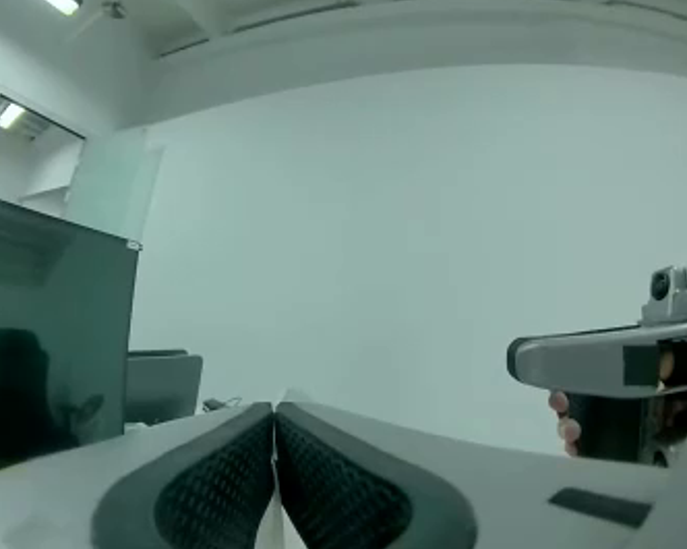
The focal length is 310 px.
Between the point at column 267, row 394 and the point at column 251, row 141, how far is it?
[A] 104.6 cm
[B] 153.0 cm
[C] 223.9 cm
B
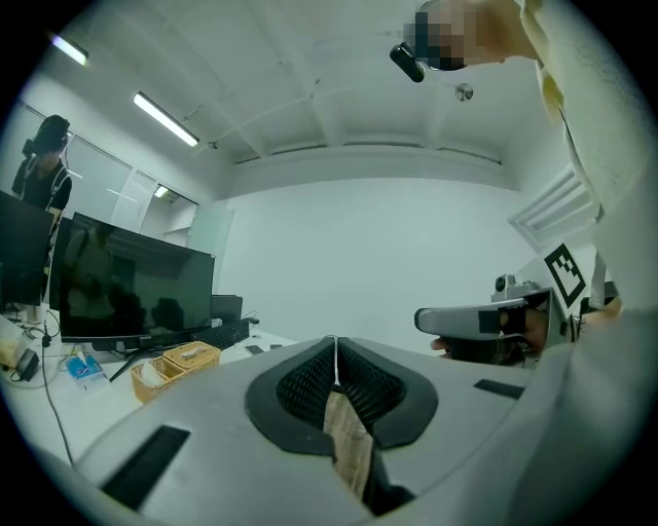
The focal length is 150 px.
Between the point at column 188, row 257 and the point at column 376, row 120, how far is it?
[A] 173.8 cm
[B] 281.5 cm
B
